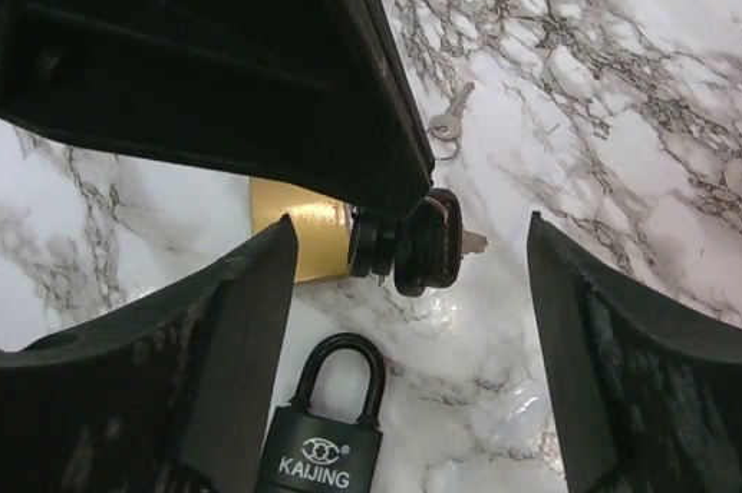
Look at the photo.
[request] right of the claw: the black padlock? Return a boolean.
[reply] False
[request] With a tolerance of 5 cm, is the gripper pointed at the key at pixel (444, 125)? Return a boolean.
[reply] False
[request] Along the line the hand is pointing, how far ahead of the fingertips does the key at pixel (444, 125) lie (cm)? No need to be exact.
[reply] Approximately 16 cm.
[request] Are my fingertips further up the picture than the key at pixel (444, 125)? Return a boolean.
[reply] False.
